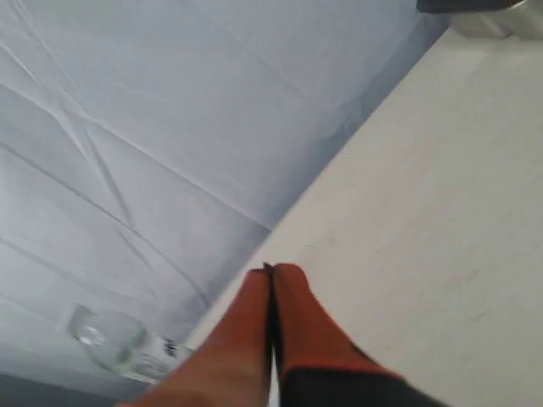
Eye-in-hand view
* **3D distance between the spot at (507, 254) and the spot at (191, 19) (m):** 0.518
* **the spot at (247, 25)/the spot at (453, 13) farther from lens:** spot at (247, 25)
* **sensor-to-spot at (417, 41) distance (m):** 0.682
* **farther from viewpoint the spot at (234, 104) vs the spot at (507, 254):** spot at (234, 104)
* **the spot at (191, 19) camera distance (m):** 0.624
